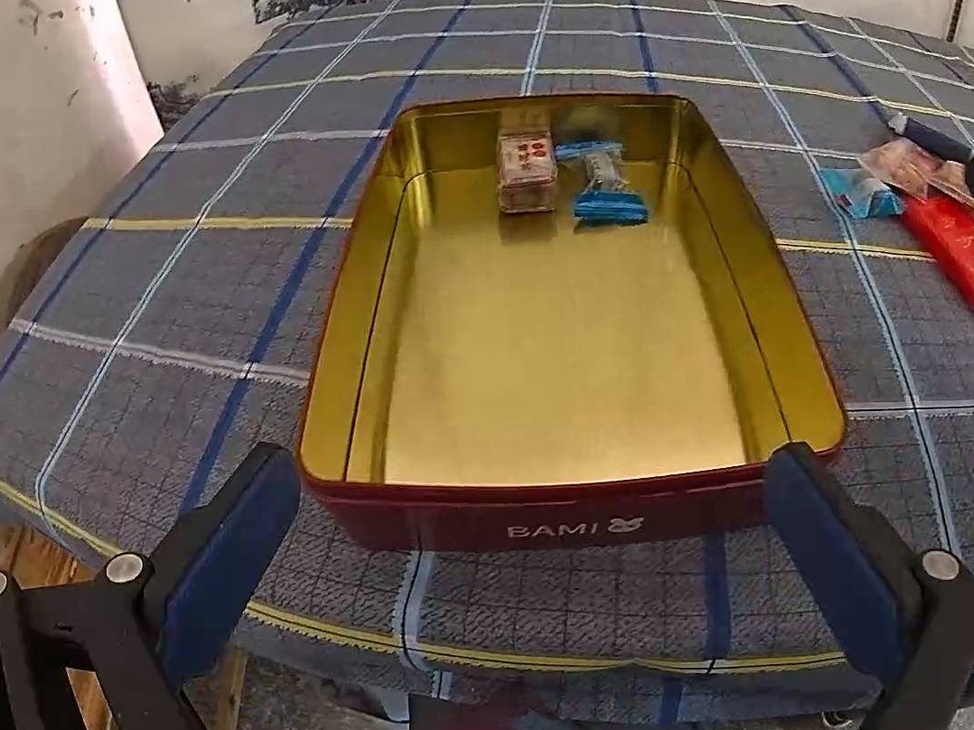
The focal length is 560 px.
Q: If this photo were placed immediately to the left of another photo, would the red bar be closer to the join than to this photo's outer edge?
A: yes
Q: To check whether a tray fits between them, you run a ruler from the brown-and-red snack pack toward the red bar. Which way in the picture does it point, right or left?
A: right
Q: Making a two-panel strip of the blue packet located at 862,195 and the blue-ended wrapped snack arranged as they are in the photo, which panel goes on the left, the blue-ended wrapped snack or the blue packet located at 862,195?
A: the blue-ended wrapped snack
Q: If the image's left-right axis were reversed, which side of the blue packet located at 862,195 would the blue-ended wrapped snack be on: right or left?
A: right
